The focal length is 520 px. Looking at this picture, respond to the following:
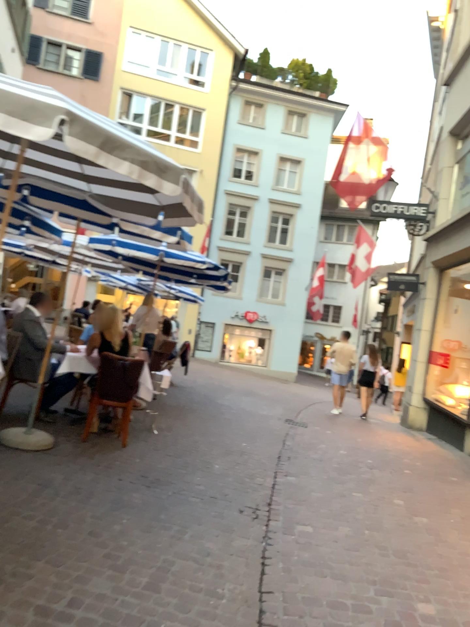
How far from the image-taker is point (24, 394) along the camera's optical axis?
4.67 m

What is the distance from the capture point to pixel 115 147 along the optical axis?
2105 mm

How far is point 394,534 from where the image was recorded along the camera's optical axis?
3.82 metres

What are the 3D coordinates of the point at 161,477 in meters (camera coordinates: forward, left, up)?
(4.28, 0.59, -1.40)

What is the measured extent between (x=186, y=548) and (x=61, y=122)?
244cm

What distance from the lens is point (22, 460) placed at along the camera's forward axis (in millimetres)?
4102

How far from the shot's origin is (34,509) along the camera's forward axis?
128 inches

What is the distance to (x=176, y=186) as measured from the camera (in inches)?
92.8

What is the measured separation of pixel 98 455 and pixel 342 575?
2.36 m

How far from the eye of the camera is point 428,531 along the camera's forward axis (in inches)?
156

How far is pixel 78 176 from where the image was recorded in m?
3.60

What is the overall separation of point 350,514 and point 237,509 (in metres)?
0.93

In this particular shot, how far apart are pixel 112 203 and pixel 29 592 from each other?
7.93 ft

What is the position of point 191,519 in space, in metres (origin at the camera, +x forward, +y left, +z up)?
(3.56, 0.29, -1.44)

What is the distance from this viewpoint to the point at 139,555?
2896mm

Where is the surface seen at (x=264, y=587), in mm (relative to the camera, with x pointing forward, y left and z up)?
(2822, -163, -1513)
